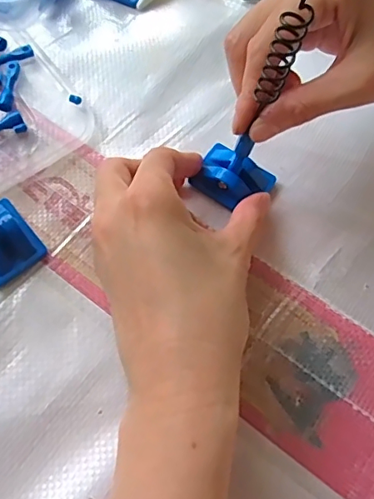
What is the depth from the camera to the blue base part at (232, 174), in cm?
31.3
